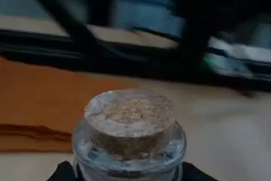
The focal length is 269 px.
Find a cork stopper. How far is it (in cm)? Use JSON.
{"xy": [130, 122], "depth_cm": 8.1}
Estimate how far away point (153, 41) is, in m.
0.477
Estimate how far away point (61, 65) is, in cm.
37.8
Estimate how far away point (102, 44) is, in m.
0.377
